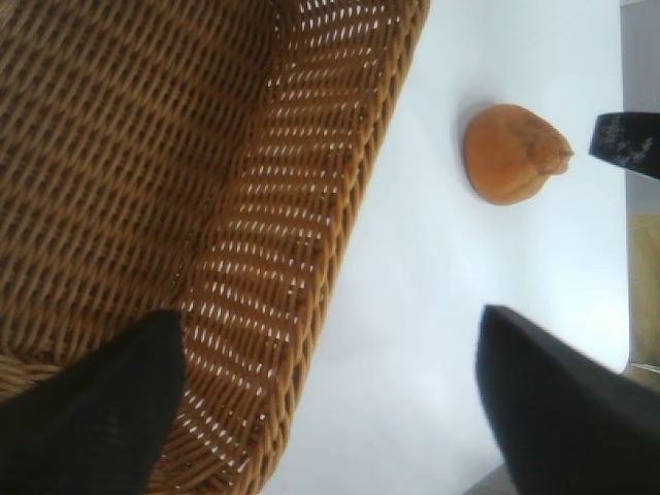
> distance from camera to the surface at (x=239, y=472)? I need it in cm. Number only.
21.1
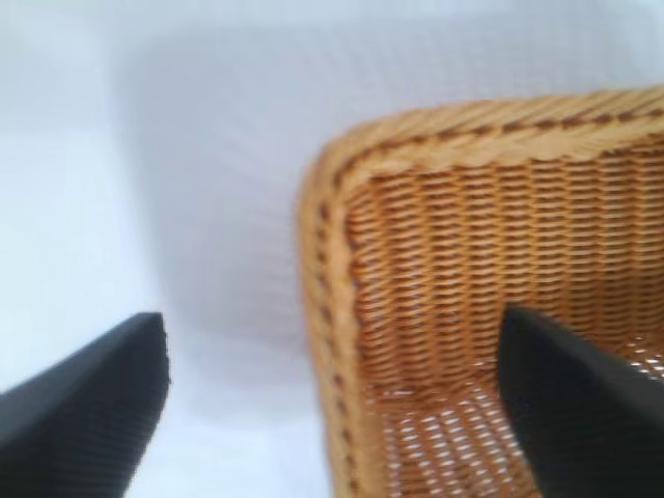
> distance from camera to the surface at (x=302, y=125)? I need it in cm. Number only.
25.4
